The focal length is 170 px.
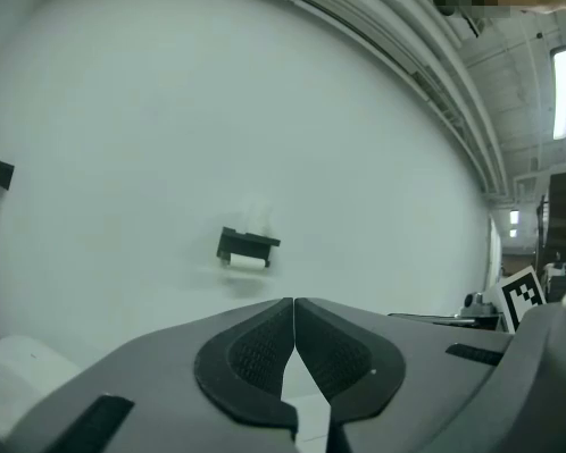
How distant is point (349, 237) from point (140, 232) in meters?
0.78

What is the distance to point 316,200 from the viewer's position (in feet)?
2.19

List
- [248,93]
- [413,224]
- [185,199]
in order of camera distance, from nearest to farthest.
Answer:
[185,199] < [248,93] < [413,224]

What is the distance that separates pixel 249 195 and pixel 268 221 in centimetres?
11.2

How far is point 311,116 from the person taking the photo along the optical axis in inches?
26.10

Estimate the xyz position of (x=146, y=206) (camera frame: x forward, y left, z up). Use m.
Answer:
(0.442, 0.416, 0.057)

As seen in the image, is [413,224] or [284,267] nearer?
[284,267]

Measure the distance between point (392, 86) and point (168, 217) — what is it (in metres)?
1.70

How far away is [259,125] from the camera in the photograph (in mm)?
575

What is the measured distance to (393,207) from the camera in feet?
2.83

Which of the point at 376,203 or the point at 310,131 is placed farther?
the point at 376,203

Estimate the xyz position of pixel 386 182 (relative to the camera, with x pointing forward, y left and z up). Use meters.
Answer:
(0.845, -0.579, 0.242)

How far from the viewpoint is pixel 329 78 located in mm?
710

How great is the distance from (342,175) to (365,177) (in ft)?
0.50

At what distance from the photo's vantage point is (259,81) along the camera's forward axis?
0.57 m

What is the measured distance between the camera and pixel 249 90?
0.56m

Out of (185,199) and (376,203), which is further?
(376,203)

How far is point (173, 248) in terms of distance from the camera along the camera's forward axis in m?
0.47

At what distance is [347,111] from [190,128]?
0.75 m

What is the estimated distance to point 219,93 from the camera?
51.4 centimetres

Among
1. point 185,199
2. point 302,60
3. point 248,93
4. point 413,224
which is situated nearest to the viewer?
point 185,199

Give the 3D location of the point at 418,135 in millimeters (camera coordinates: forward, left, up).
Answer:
(1048, -1096, 722)

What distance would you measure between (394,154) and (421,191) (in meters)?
0.37
